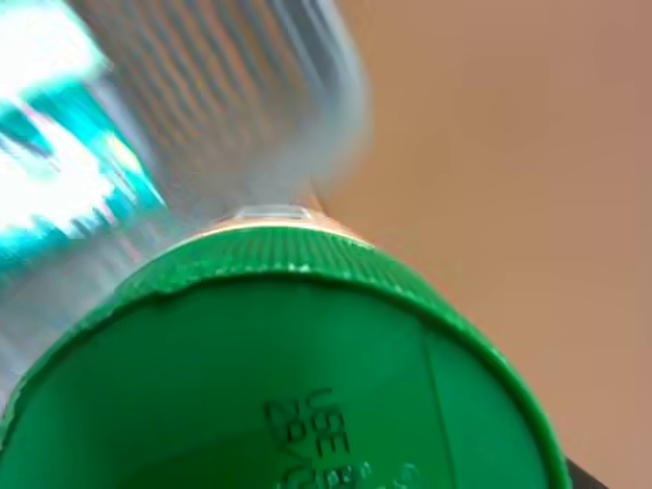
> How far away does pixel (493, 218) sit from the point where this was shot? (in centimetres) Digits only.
56.2
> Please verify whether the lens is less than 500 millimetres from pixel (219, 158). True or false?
true
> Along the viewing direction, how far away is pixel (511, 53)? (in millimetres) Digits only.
452
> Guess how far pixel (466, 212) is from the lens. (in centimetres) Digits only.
57.8
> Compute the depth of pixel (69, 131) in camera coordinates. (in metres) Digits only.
0.376
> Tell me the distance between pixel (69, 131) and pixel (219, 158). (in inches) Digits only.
5.3
